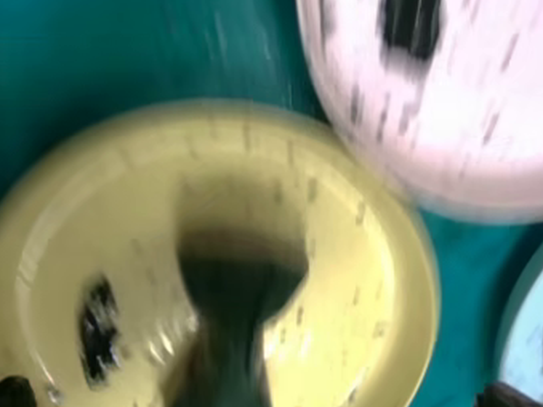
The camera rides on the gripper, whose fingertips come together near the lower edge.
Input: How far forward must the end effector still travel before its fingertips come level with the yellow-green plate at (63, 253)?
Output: The yellow-green plate at (63, 253): 111 millimeters.
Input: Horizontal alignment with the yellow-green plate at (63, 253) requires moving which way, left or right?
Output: Should be left.
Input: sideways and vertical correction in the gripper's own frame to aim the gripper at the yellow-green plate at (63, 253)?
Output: Move 77 millimeters to the left and 31 millimeters down.
